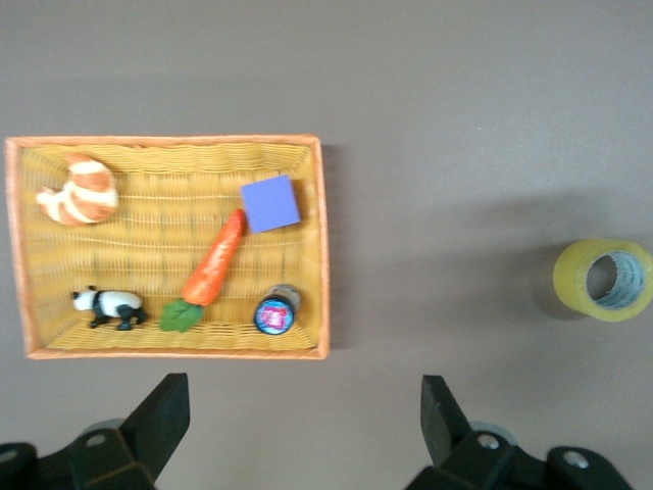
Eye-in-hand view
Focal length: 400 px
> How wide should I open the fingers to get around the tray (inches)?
10.9 inches.
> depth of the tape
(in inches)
22.2 inches.
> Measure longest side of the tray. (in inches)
15.8 inches.
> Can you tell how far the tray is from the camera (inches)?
19.3 inches.
